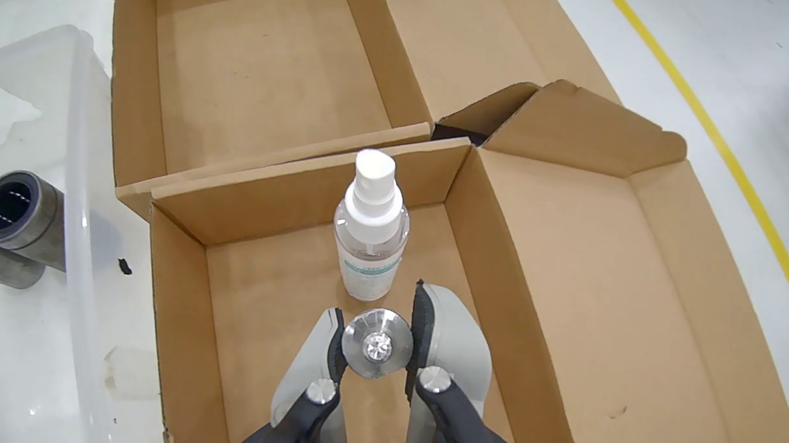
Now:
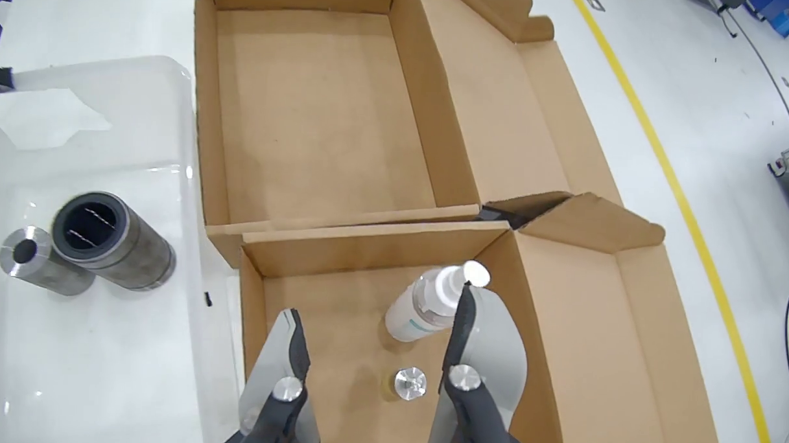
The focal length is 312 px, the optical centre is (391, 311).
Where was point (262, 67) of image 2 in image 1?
[201, 36]
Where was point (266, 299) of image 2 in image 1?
[208, 268]
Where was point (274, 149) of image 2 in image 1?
[214, 114]
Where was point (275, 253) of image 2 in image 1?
[199, 210]
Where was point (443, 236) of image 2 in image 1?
hidden
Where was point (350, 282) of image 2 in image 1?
[302, 241]
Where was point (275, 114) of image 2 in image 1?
[214, 79]
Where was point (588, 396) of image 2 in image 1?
[597, 342]
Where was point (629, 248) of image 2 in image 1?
[644, 169]
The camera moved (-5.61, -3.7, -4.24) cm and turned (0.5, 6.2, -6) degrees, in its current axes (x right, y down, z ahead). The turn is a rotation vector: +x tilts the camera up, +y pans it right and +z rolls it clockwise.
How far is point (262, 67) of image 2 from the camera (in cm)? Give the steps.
Same point in image 1: (201, 36)
Lens distortion: too large to triangulate
Depth by eye ≈ 31.8 cm
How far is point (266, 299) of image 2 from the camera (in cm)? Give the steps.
Same point in image 1: (208, 268)
Lens distortion: small
With the camera's turn undone = (208, 268) rotated by (-0.5, -6.2, 6) degrees = (166, 246)
Shift in x = 166 − 266 = -100 px
Pixels from centre = 166 − 391 = -225 px
Depth = (focal length × move right − pixels from centre × move ahead) ÷ shift = (312 × (-5.61) − (-225) × (-4.24)) ÷ (-100) = (-1750.32 − 954) ÷ (-100) = -2704.32 ÷ (-100) = 27.0 cm
